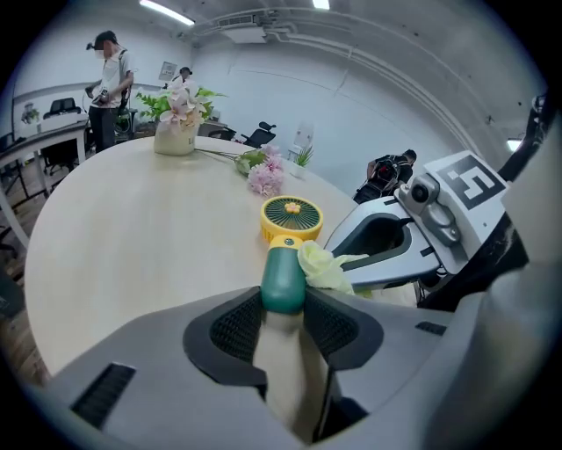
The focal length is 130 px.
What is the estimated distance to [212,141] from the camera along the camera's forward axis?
1.748 feet

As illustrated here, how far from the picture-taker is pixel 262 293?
9.7 cm

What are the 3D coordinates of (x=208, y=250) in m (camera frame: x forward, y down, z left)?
(0.129, 0.028, 0.075)

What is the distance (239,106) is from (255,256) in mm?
3706

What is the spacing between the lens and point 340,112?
197.2 cm

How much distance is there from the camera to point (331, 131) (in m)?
2.17

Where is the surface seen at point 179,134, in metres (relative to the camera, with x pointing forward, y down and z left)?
(0.240, -0.216, 0.244)

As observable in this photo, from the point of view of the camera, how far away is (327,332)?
0.07 metres

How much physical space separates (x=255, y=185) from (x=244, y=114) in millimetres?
3378

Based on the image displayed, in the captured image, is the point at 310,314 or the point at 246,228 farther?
the point at 246,228

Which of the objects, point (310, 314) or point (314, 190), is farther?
point (314, 190)

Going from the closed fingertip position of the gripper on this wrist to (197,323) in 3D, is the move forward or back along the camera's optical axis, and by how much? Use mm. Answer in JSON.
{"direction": "back", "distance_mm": 66}

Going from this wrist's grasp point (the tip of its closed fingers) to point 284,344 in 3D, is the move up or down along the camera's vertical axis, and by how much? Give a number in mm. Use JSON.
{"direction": "down", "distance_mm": 45}

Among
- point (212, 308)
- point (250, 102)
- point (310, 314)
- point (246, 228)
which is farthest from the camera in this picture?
point (250, 102)

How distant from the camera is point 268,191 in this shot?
0.27m

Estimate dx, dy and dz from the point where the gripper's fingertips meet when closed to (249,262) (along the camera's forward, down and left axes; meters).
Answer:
(0.028, -0.012, 0.041)

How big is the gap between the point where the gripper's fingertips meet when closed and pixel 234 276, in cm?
5.2

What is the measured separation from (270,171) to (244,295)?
0.25 metres

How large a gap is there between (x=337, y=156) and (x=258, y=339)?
9.497 ft

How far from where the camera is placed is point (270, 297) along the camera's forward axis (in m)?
0.09

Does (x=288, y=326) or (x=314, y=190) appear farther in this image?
(x=314, y=190)

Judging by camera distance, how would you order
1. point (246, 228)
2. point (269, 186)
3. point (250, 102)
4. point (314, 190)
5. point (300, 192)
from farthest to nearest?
point (250, 102), point (314, 190), point (300, 192), point (269, 186), point (246, 228)

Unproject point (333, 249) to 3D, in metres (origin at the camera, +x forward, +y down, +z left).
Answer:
(0.120, 0.024, -0.051)

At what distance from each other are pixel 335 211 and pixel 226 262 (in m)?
0.34

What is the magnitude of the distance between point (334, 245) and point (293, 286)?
2.23 inches

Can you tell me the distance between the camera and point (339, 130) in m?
2.12

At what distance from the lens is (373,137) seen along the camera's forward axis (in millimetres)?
1955
